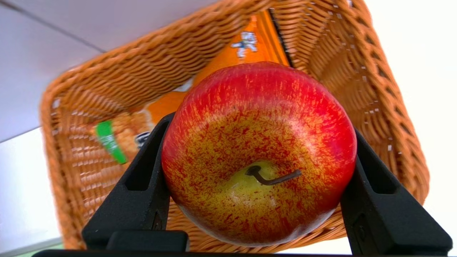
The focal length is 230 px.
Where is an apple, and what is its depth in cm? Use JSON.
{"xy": [259, 149], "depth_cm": 7.4}
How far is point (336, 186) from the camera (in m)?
0.080
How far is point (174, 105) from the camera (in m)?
0.215
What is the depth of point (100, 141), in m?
0.214
